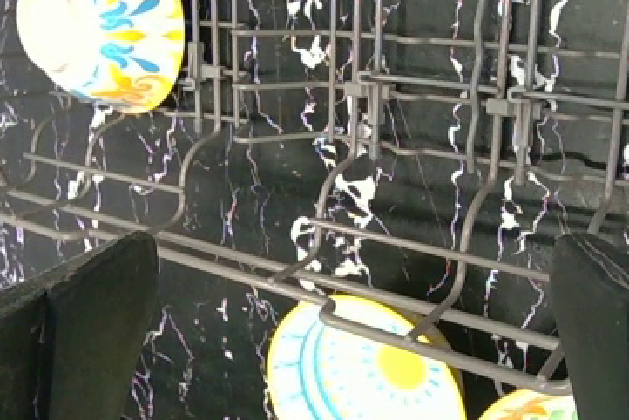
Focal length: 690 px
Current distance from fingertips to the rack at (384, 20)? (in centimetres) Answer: roughly 23.8 centimetres
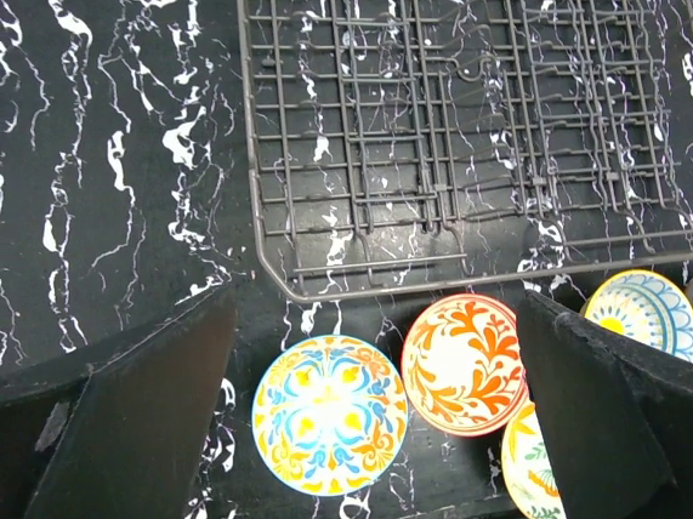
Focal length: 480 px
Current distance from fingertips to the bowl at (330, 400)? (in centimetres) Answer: roughly 29.4 centimetres
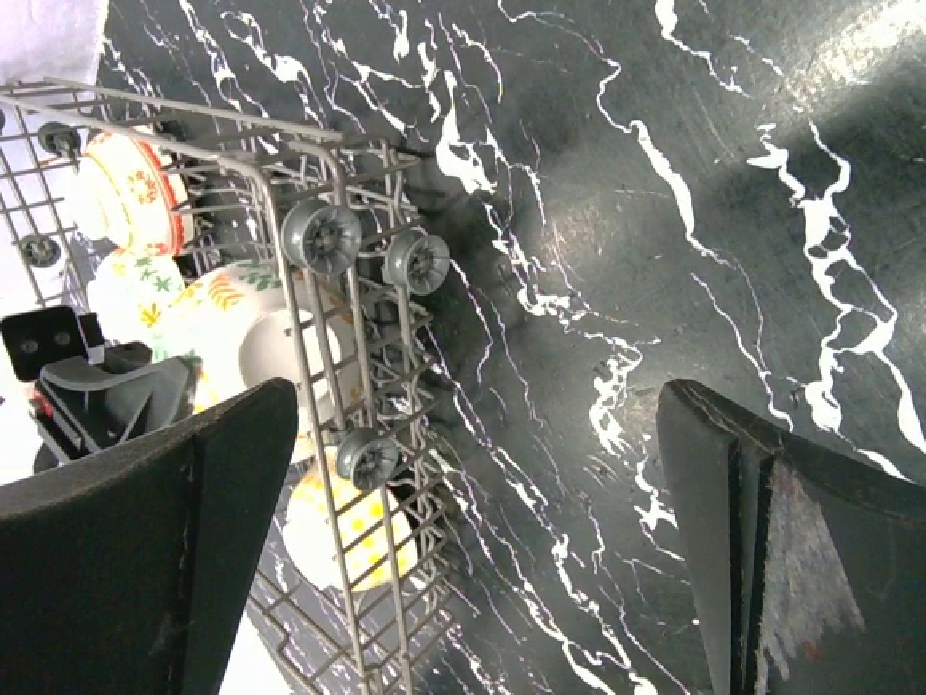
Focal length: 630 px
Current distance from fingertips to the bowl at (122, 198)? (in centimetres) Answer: roughly 43.8 centimetres
